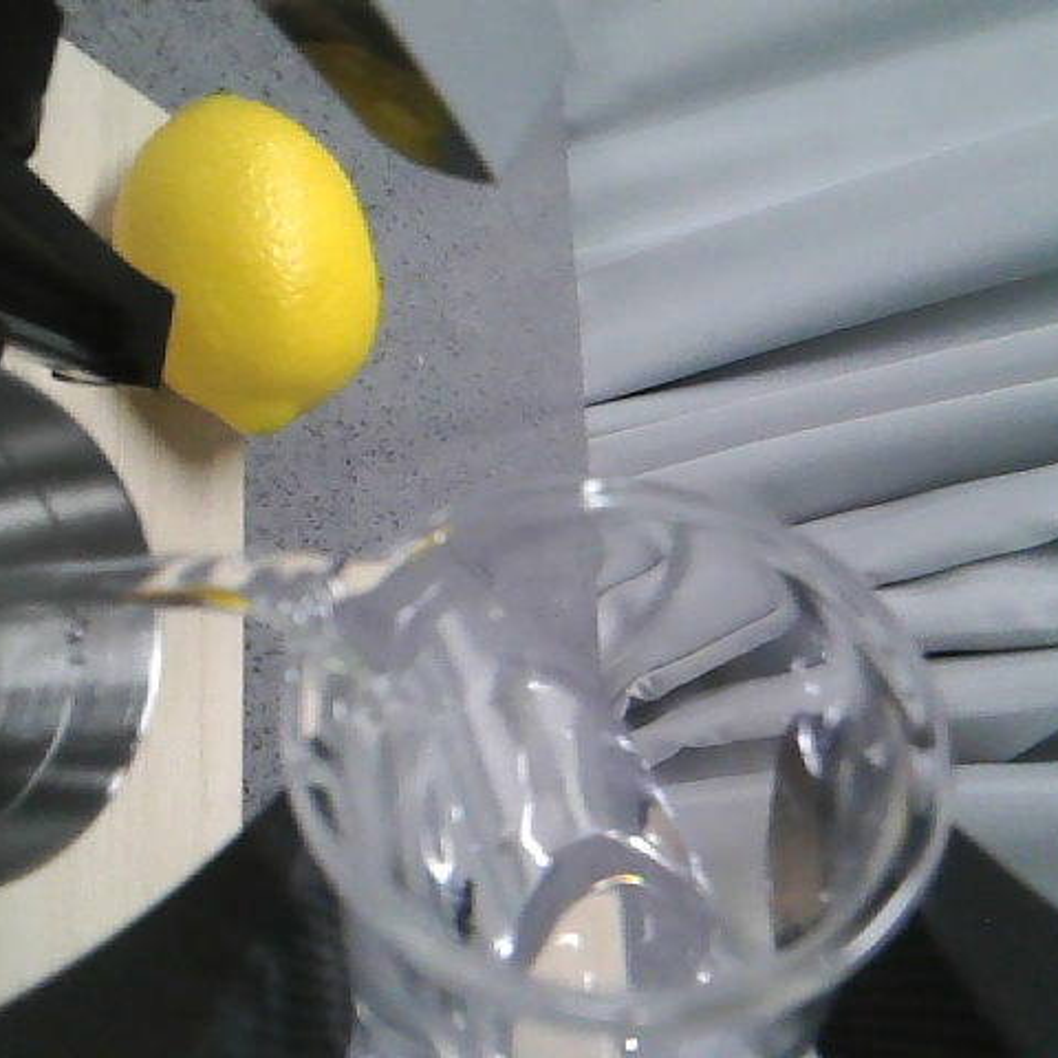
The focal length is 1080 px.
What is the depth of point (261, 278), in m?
0.261
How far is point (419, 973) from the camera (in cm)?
9.1
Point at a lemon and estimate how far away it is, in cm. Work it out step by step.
Position in the image: (241, 214)
Endpoints: (192, 105), (306, 408)
Size in the image = √((306 - 192)² + (408 - 105)²) = 324 px
Real size ≈ 8.1 cm
Depth = focal length · real size / size in the image = 1080 · 8.1 / 324 = 27.0 cm
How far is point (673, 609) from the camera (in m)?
0.136
